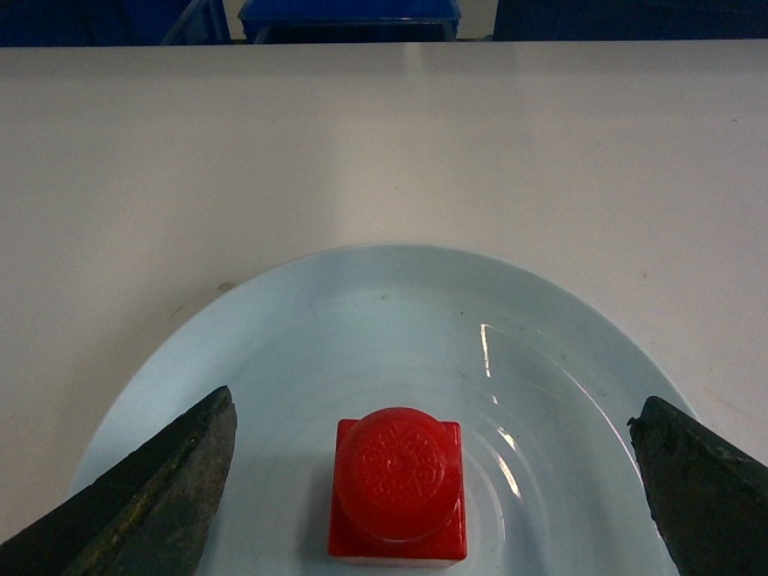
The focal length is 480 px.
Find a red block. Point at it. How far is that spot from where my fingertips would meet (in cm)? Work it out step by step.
Where the fingertips would meet: at (436, 405), depth ≈ 10.1 cm
Red block: at (397, 487), depth ≈ 9.5 cm
Forward = object depth - fingertip depth = 9.5 - 10.1 = -0.6 cm
Right of the fingertips ≈ -0.8 cm
Down from the fingertips ≈ 1.5 cm
Distance = sqrt(forward^2 + right^2 + down^2) = sqrt((-0.6)^2 + (-0.8)^2 + 1.5^2) = 1.8 cm
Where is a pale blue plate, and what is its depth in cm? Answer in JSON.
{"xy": [359, 325], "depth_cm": 17.4}
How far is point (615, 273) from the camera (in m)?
0.20
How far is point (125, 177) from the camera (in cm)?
22.3
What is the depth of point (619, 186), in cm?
22.3
